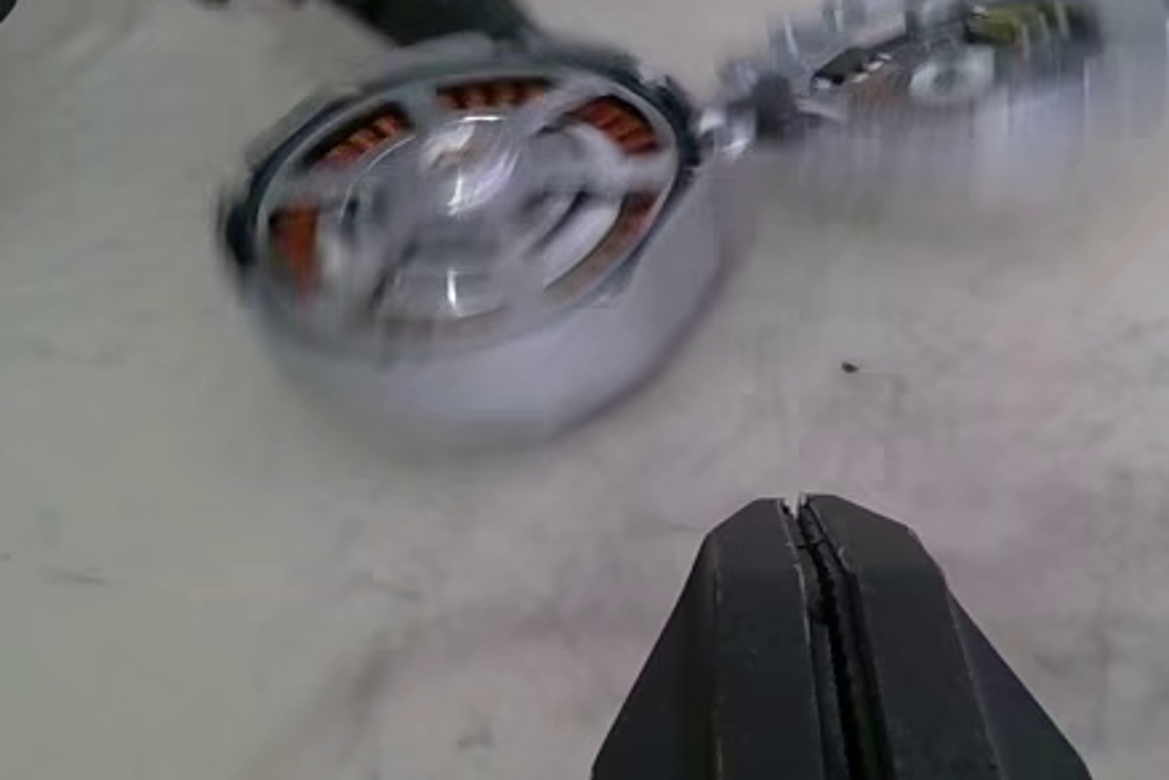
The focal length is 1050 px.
(1) Does a 4 cm opening suffice to grasp the round silvery motor housing seen at (475, 243) across its width? Reply YES or NO.
Solution: NO
(2) please estimate depth for the round silvery motor housing seen at (475, 243)
Use cm. Tell me briefly.
Solution: The round silvery motor housing seen at (475, 243) lies at roughly 17.8 cm from the camera.
